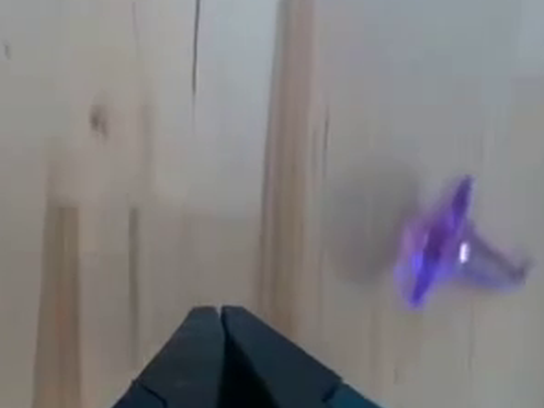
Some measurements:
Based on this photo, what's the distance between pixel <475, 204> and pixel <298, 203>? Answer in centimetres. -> Straight line: 3.3 cm.
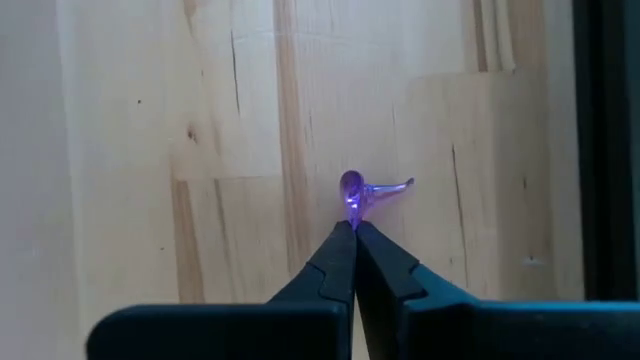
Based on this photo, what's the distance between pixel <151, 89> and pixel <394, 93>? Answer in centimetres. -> Straight line: 9.0 cm.
